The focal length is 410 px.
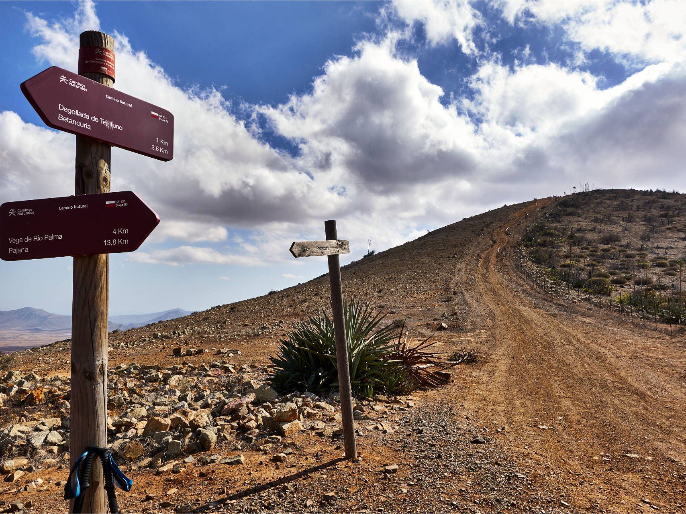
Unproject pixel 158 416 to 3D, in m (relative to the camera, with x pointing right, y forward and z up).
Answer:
(-2.76, 6.03, -2.39)

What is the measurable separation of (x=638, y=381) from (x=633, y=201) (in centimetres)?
5198

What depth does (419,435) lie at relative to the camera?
17.6 ft

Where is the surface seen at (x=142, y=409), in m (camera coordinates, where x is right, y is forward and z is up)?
(-3.20, 6.43, -2.43)

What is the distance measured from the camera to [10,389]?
795 centimetres

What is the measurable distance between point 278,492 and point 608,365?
891 centimetres

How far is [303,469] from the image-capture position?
4.42 metres

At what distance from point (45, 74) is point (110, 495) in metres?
2.80

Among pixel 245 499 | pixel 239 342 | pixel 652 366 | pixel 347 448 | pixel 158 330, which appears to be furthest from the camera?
pixel 158 330

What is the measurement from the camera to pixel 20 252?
2.73m

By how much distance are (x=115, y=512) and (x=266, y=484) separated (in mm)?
1744

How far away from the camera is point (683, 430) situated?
592cm

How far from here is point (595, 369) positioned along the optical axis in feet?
30.6

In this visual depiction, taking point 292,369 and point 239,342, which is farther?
point 239,342

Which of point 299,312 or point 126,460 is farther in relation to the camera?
point 299,312

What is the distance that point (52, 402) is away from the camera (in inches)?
292

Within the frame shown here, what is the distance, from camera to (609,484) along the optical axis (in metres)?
4.27

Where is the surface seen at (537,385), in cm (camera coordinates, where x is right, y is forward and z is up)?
(391, 821, -258)

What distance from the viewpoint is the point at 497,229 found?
4300 centimetres

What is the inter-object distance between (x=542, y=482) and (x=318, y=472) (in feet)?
7.52

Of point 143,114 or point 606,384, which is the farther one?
point 606,384

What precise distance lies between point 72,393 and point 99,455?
46 centimetres

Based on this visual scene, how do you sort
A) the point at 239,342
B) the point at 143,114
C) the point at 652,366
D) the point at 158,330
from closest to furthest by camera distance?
the point at 143,114 → the point at 652,366 → the point at 239,342 → the point at 158,330
